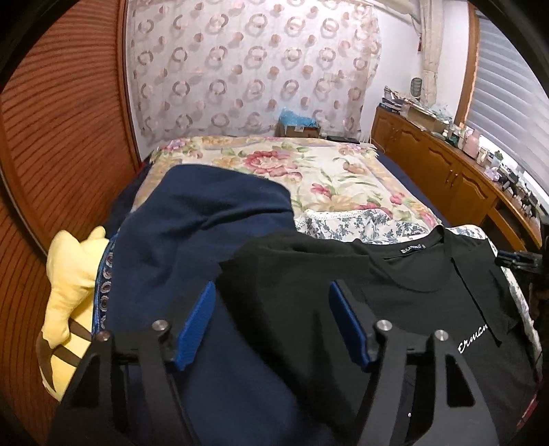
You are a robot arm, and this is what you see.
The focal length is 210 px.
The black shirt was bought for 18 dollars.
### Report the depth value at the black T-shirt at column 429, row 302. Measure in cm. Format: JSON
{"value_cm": 20.3}

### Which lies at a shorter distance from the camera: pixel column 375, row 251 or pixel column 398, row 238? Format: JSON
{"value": "pixel column 375, row 251"}

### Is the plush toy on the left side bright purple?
No, it's yellow.

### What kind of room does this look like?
A bedroom

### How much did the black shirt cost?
The black shirt cost 18 dollars.

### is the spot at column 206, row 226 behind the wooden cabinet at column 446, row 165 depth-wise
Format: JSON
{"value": false}

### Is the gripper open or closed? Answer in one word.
Open

